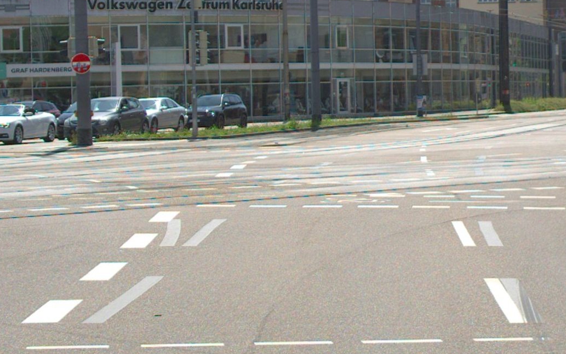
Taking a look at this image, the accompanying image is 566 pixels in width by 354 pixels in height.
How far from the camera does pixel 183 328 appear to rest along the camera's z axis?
502 inches

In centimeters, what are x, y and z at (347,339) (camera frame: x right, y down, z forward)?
(41, 104, 1210)

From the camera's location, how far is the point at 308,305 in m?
14.0

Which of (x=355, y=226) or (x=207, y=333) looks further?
(x=355, y=226)

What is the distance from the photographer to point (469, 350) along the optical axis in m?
11.5

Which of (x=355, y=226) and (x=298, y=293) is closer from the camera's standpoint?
(x=298, y=293)

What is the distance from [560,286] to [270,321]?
3.29 m

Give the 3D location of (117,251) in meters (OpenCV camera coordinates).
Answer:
(-1.63, 0.73, 18.55)

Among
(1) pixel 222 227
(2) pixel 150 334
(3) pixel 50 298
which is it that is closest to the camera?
(2) pixel 150 334

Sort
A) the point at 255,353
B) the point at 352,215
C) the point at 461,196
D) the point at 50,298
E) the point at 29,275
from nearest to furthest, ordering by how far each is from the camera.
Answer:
the point at 255,353 < the point at 50,298 < the point at 29,275 < the point at 352,215 < the point at 461,196

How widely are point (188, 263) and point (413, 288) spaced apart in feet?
9.65

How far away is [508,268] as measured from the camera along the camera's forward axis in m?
16.8

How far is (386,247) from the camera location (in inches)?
739

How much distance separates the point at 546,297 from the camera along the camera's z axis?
14.5 m

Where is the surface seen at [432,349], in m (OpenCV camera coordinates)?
(0.92, 1.06, 11.60)

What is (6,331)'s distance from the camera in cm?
1278

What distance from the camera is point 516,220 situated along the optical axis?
863 inches

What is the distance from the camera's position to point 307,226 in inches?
827

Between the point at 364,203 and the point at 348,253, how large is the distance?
20.0ft

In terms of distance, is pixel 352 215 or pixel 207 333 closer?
pixel 207 333

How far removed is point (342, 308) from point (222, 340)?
6.20ft

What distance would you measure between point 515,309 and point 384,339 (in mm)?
1904

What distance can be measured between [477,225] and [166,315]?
851 centimetres
